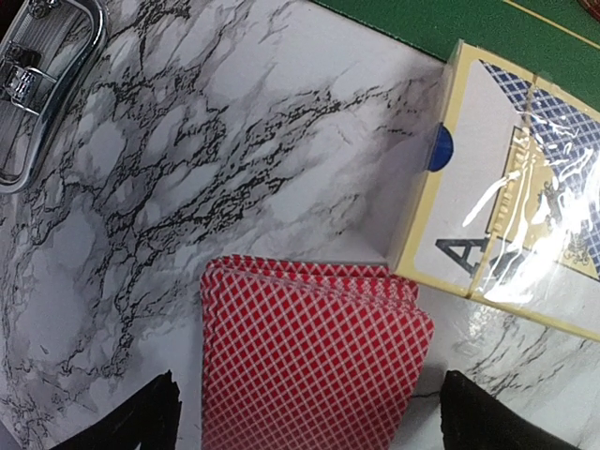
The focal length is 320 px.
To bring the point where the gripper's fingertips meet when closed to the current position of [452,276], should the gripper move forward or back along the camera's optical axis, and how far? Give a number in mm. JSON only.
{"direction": "back", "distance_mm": 21}

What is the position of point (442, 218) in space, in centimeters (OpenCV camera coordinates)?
(3.3, -0.3, 7.1)

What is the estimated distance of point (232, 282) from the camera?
8.9 centimetres

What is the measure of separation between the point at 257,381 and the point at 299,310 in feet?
0.09

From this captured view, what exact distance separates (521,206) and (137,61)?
142mm

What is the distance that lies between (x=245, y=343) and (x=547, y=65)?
0.14m

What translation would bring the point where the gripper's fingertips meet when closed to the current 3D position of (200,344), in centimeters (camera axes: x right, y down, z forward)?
(-4.0, -1.1, 1.5)

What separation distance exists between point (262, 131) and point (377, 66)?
0.140ft

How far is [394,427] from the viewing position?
0.09 metres

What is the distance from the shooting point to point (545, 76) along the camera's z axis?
7.7cm

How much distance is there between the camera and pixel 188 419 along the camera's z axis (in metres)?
0.11

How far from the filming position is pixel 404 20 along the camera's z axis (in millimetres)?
84

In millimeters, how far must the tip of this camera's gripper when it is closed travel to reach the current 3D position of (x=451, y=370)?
49

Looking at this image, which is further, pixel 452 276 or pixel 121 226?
pixel 121 226

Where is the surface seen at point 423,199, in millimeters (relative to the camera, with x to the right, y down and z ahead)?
(28, -8, 72)

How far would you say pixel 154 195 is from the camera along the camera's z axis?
0.11m

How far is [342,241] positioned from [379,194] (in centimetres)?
1.8

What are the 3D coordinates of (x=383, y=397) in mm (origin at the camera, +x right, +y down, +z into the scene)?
(24, 51, 86)

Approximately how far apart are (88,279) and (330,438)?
116 millimetres

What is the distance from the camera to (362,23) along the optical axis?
0.289 ft

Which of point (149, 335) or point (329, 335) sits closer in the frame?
point (329, 335)

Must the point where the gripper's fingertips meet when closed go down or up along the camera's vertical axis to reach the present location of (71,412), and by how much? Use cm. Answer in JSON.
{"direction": "down", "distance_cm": 5.4}

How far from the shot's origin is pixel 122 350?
0.12 m

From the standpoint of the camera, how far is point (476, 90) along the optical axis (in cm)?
6.7
